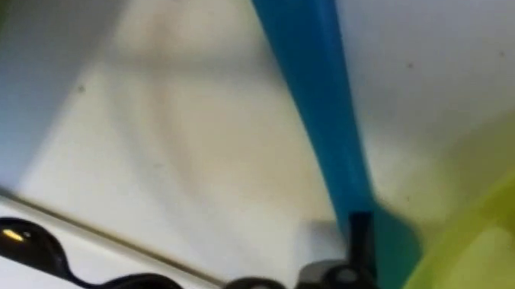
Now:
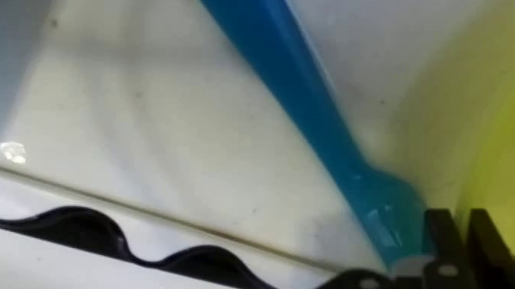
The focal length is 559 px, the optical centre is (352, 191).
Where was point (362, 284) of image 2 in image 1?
on the gripper
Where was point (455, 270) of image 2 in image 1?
on the gripper
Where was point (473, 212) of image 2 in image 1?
on the gripper
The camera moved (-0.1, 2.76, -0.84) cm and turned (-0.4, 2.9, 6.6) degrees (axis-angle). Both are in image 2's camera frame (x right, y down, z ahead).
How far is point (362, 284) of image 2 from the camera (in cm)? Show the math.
Match in image 1: it moves with the camera, so can't triangulate
Depth ≈ 11.9 cm
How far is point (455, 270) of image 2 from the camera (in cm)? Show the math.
Match in image 1: it moves with the camera, so can't triangulate
Depth ≈ 12.8 cm
